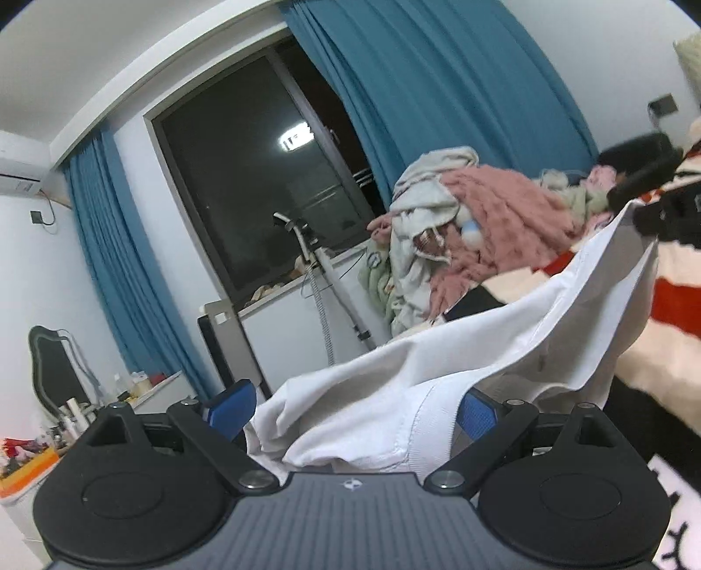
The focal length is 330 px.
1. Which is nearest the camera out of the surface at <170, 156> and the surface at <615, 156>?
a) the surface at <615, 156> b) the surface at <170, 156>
a
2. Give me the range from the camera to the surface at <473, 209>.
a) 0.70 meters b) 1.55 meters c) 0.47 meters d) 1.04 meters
d
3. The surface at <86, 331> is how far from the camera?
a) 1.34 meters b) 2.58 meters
a
